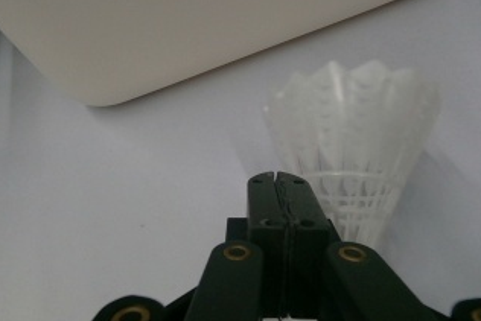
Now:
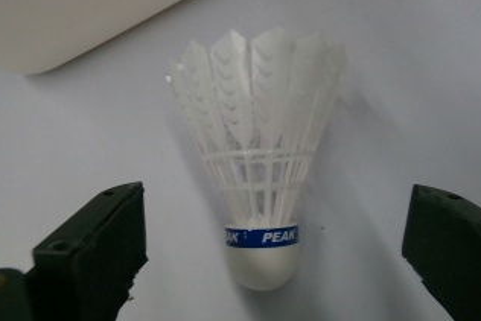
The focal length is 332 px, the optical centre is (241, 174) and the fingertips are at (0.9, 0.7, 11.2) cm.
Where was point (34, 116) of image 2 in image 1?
[93, 143]
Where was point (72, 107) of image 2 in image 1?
[132, 137]
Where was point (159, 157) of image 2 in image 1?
[221, 184]
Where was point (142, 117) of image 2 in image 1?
[204, 149]
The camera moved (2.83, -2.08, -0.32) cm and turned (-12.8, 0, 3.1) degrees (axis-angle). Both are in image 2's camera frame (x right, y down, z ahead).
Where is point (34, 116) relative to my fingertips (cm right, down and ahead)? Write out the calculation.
Match in image 1: (93, 143)
Lens distortion: small
Without the rotation = (93, 143) rotated by (12.8, 0, -3.1) degrees = (83, 74)
Parallax in x = 83 − 34 = 49 px
Pixels from centre = 83 − 241 = -158 px
Depth = (focal length × move right − pixels from centre × move ahead) ÷ parallax = (332 × 2.83 − (-158) × (-0.32)) ÷ 49 = (939.56 − 50.56) ÷ 49 = 889 ÷ 49 = 18.1 cm
Right of the camera = (x − centre x) × depth ÷ focal length = (34 − 241) × 18.1 ÷ 332 = -11.3 cm
Down from the camera = (y − centre y) × depth ÷ focal length = (116 − 174) × 18.1 ÷ 332 = -3.2 cm
Offset = (right, down, depth) − fingertips = (-11.3, -3.2, 18.1) − (0.9, 0.7, 11.2) = (-12.2, -3.9, 6.9) cm
Between the fingers? no
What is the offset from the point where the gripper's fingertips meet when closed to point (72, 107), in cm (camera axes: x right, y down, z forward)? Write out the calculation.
Match in image 1: (132, 137)
Lens distortion: small
Without the rotation = (132, 137) rotated by (12.8, 0, -3.1) degrees = (123, 65)
Parallax in x = 123 − 72 = 51 px
Pixels from centre = 123 − 241 = -118 px
Depth = (focal length × move right − pixels from centre × move ahead) ÷ parallax = (332 × 2.83 − (-118) × (-0.32)) ÷ 51 = (939.56 − 37.76) ÷ 51 = 901.8 ÷ 51 = 17.7 cm
Right of the camera = (x − centre x) × depth ÷ focal length = (72 − 241) × 17.7 ÷ 332 = -9.0 cm
Down from the camera = (y − centre y) × depth ÷ focal length = (107 − 174) × 17.7 ÷ 332 = -3.6 cm
Offset = (right, down, depth) − fingertips = (-9.0, -3.6, 17.7) − (0.9, 0.7, 11.2) = (-9.9, -4.3, 6.5) cm
Between the fingers? no
